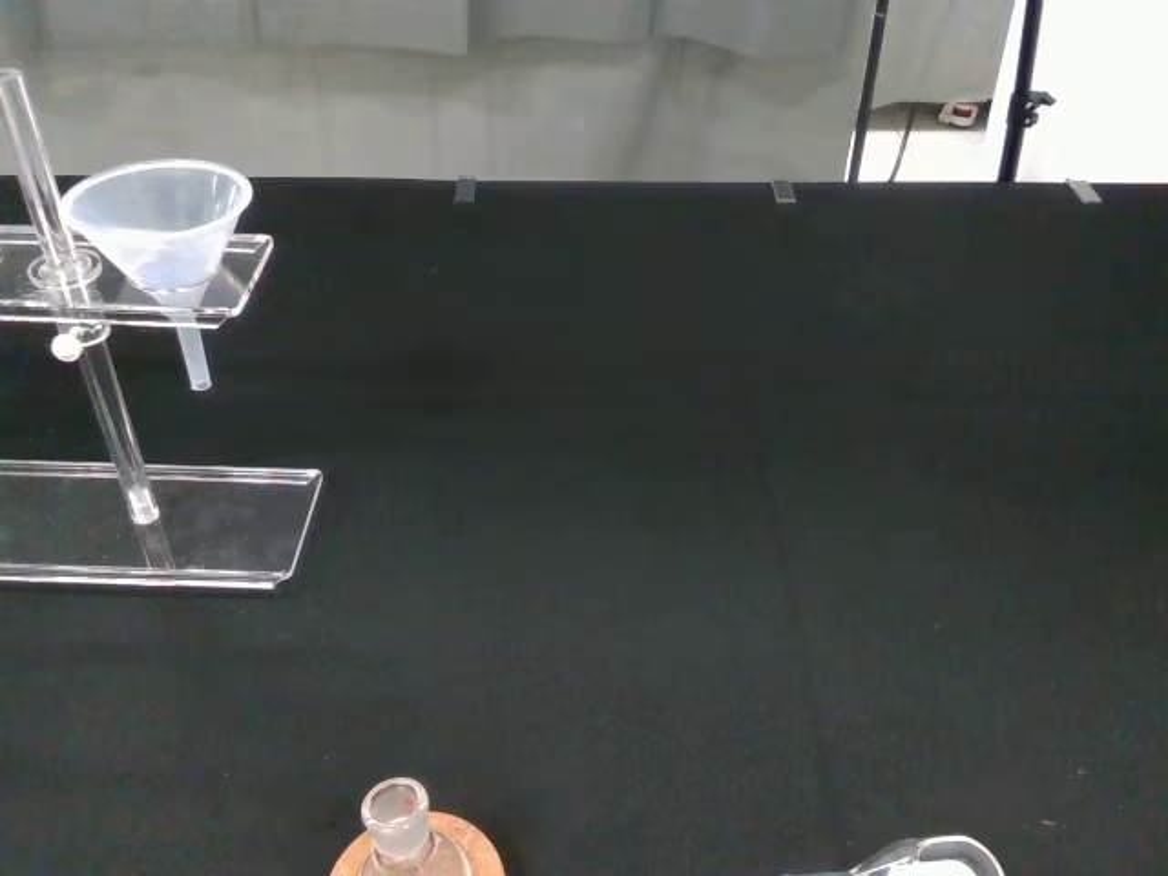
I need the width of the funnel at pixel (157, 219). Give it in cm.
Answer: about 7.9 cm
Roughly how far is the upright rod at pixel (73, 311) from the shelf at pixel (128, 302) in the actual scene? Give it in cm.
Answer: about 2.6 cm
